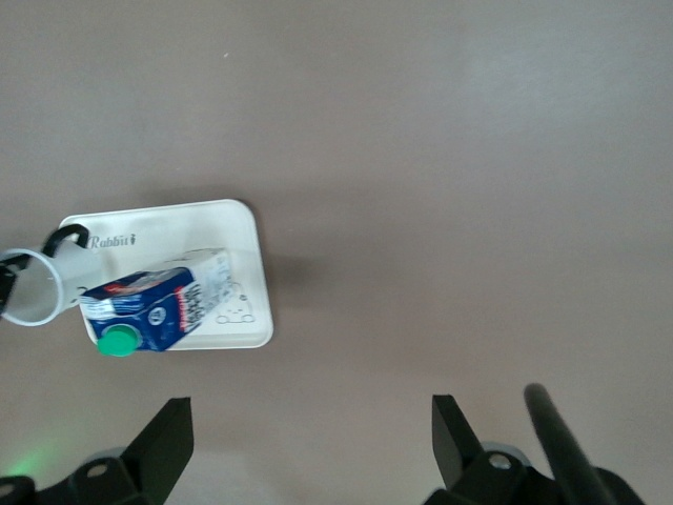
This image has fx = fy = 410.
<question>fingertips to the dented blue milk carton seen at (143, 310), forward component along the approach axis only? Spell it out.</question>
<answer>Nine inches.</answer>
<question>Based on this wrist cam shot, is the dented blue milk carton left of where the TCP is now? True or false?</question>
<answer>True.</answer>
